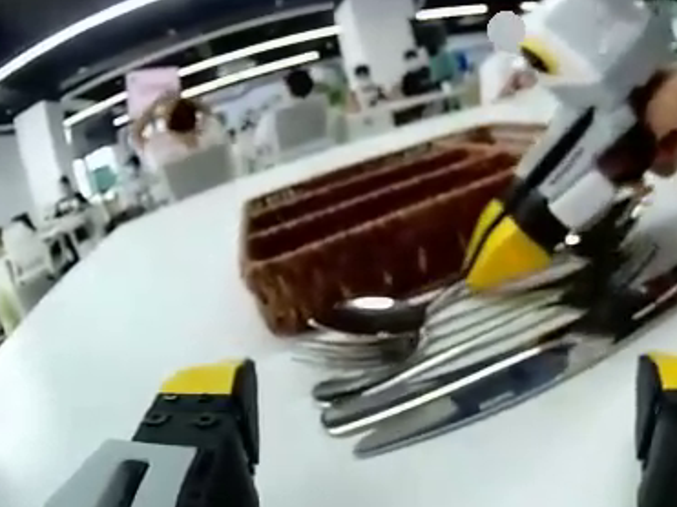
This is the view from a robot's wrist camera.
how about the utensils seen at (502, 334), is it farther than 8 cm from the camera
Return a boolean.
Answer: True
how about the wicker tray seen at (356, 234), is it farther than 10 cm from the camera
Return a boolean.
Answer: True
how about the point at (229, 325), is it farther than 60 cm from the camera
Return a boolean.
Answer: False
